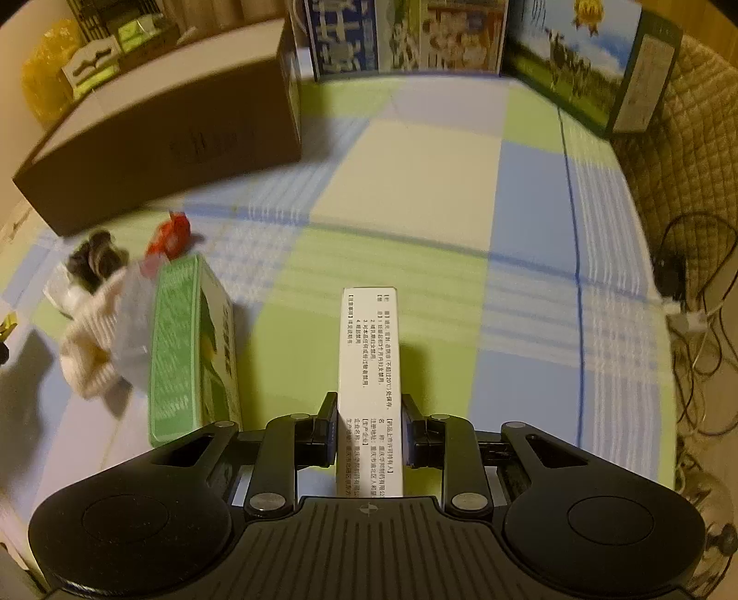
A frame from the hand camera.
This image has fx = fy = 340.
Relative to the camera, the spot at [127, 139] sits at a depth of 229 millimetres.
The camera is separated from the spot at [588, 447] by 164 millimetres.
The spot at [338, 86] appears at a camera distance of 392 millimetres.
